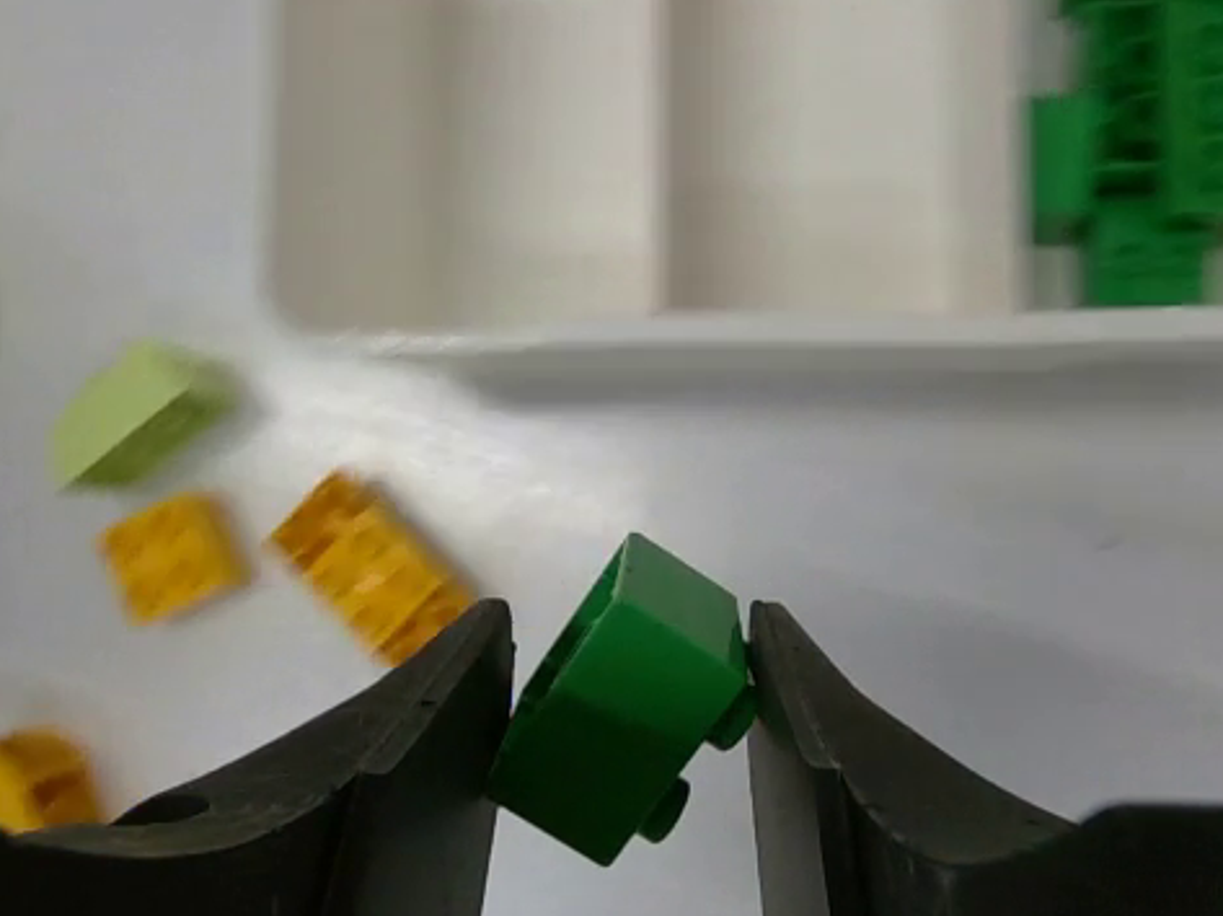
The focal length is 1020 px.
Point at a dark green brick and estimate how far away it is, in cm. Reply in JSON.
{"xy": [619, 715], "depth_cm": 12.0}
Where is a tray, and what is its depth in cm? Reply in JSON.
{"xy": [851, 342], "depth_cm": 21.4}
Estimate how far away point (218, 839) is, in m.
0.063
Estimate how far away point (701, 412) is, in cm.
30.9
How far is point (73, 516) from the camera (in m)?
0.323
